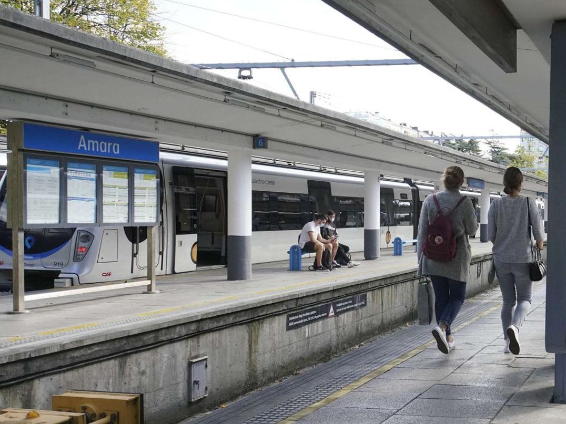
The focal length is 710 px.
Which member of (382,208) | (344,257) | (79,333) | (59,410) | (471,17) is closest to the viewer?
(59,410)

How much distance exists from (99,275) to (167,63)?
6349 millimetres

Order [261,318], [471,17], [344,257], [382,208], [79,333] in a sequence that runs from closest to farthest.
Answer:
[471,17]
[79,333]
[261,318]
[344,257]
[382,208]

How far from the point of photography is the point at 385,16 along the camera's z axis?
5470 millimetres

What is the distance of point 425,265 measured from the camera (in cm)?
741

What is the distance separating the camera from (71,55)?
22.6ft

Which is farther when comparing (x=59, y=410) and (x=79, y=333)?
(x=79, y=333)

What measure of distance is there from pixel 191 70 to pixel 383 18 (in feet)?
9.72

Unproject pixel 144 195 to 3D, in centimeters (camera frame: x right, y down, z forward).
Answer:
(-195, -23, 1011)

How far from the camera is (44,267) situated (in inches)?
507

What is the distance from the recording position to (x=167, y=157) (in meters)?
14.9

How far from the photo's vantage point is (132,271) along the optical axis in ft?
44.3

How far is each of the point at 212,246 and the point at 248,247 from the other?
340 cm

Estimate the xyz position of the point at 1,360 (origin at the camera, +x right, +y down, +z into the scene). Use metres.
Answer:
(-1.97, 1.04, 5.01)

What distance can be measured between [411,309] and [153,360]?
24.9 ft

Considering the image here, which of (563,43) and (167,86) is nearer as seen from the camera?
(563,43)

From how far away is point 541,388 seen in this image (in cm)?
600

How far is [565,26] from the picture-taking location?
17.4 feet

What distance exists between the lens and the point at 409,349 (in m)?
9.46

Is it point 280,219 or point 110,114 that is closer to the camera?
point 110,114

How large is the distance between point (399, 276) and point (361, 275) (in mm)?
786

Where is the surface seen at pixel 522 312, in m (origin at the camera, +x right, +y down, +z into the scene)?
(2.32, 0.97, 6.89)

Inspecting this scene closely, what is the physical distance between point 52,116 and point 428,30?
4.72m
